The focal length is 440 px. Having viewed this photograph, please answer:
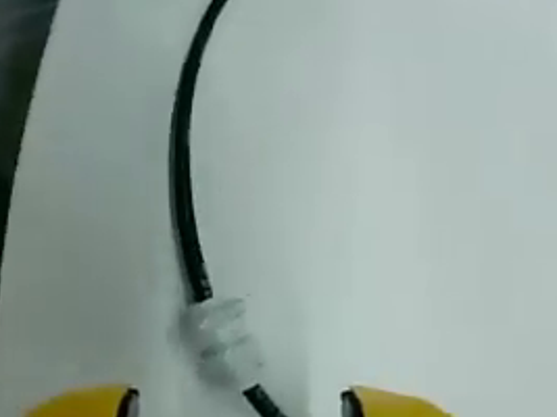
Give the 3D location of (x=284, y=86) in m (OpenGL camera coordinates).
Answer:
(0.003, 0.051, -0.178)

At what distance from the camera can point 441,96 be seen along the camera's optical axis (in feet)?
0.613

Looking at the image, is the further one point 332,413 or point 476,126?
point 476,126

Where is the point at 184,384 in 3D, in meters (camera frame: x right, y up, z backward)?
(-0.032, -0.061, -0.141)

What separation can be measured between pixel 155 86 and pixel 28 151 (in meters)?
0.059

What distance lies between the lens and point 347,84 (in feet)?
0.598

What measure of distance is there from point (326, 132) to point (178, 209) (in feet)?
0.216

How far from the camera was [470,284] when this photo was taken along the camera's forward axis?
163 millimetres

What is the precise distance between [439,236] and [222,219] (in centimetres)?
8.5

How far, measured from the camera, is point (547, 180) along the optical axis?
182 millimetres

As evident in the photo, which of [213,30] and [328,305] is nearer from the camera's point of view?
[328,305]

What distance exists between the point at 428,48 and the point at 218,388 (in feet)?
0.574

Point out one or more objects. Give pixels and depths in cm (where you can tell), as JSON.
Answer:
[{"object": "cable", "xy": [186, 92]}, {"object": "gland", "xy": [224, 340], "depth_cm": 14.0}]

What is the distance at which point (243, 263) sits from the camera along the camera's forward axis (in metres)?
0.155

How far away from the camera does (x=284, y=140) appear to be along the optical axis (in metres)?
0.171

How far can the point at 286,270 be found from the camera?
6.17 inches

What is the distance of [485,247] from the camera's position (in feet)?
0.553
